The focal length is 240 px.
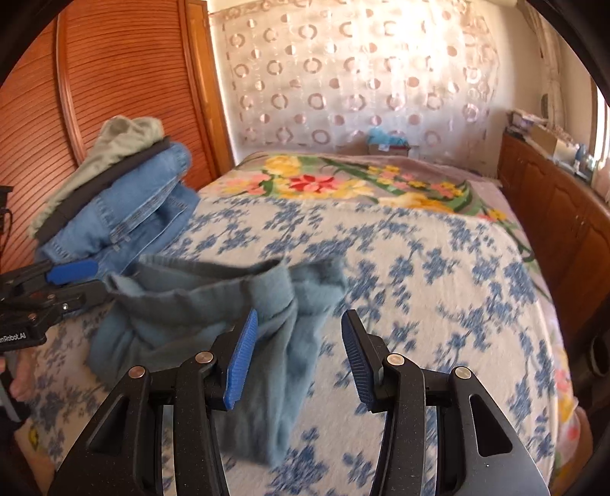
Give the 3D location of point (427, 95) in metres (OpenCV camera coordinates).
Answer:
(0.966, -1.184, 1.273)

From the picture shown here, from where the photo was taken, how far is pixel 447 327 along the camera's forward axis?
15.5 centimetres

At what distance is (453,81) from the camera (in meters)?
1.099

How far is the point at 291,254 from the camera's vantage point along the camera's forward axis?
24.5 centimetres

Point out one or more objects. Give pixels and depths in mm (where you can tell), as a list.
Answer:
- louvred wardrobe (114, 76)
- pants (183, 313): 146 mm
- bright floral blanket (343, 183): 971 mm

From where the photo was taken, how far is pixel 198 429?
4.5cm

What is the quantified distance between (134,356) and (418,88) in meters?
2.020

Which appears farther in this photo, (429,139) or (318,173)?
(429,139)

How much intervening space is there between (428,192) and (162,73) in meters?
1.313

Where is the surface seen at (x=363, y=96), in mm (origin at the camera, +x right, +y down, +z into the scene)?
(495, -1207, 1474)

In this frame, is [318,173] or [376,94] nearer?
[318,173]

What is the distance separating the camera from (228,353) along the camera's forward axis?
0.079 meters

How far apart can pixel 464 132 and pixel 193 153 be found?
1.895 m

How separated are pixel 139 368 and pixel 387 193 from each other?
96.1 centimetres

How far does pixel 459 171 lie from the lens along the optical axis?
38.95 inches

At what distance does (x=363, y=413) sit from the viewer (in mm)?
121

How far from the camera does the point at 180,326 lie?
0.494 feet

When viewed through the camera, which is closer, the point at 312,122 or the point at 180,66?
the point at 180,66
